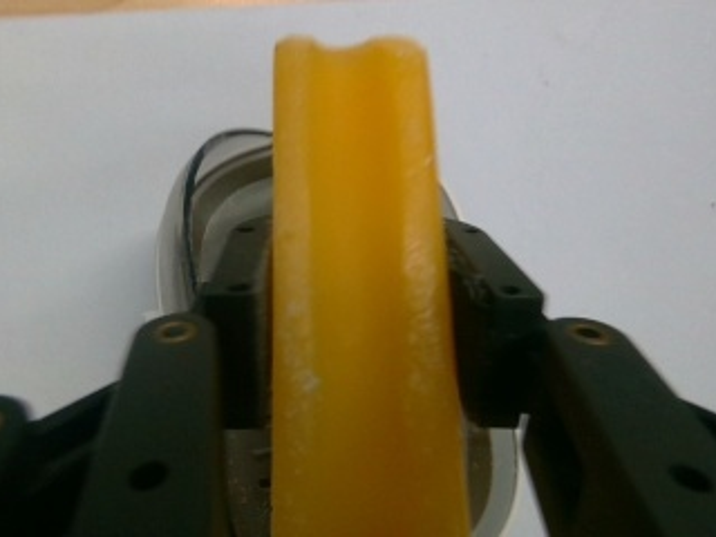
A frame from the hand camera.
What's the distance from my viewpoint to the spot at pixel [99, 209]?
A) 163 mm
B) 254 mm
A

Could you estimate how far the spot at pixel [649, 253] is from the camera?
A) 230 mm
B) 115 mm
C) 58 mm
A

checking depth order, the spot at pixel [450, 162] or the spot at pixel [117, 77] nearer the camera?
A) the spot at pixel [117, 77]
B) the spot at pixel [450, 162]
A

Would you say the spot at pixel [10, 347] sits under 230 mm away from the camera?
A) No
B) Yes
B

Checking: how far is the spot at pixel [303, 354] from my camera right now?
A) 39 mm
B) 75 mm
B

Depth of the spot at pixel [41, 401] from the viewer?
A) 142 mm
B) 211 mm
A

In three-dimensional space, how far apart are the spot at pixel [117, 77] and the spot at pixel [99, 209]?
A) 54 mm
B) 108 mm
A

